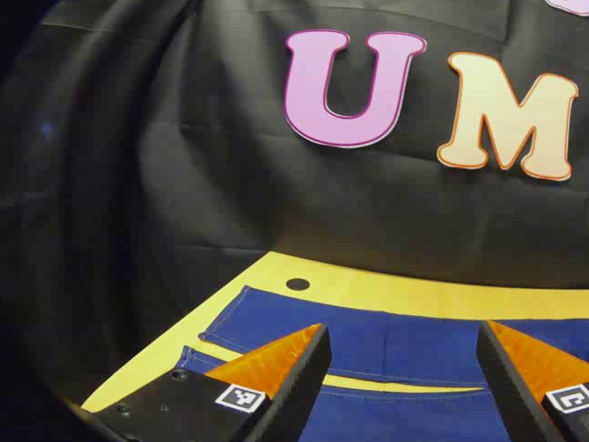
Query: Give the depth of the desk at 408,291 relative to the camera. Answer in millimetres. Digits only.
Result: 614
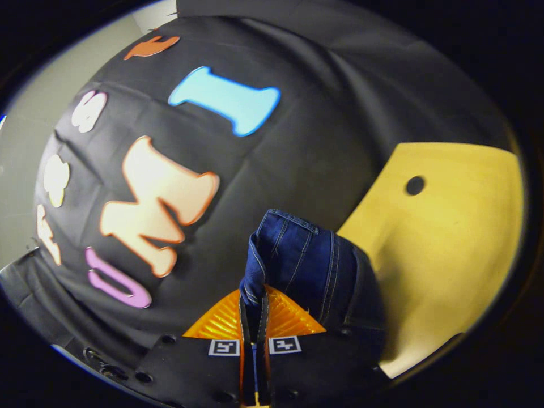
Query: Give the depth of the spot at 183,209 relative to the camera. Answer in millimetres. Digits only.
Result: 440
